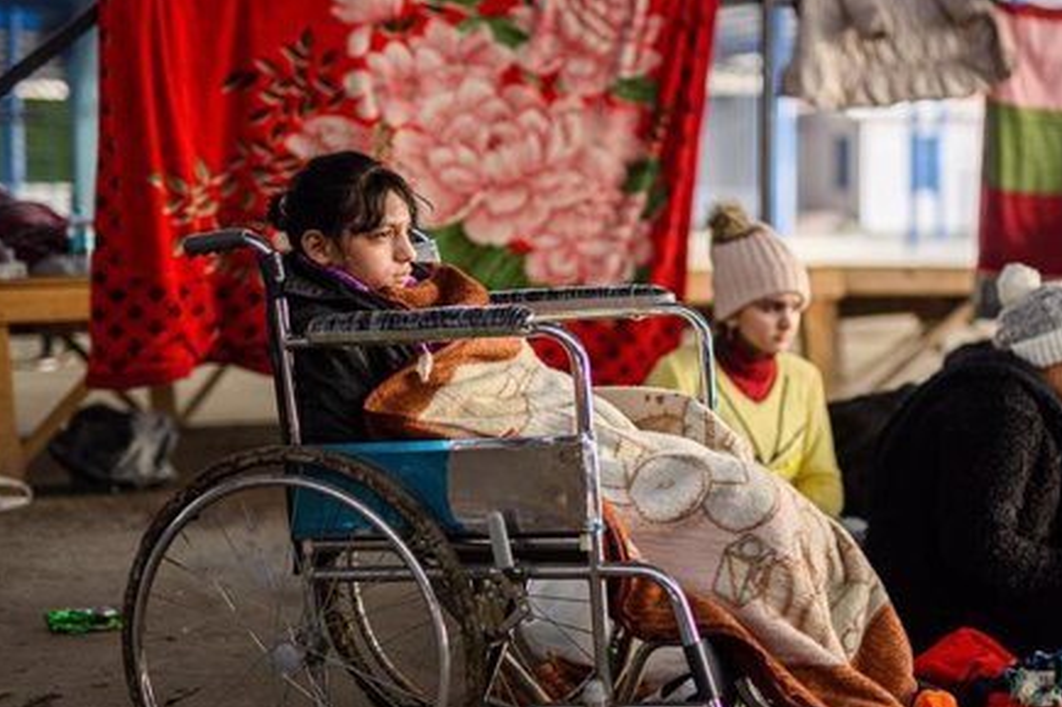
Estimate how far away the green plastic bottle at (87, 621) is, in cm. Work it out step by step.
Edges: (45, 622), (121, 620)
Physical size ≈ 18.4 cm
Apparent size = √((121 − 45)² + (622 − 620)²) = 76 px
Focal length ≈ 1840 px
Depth = focal length × physical size ÷ apparent size = 1840 × 18.4 ÷ 76 = 445.5 cm
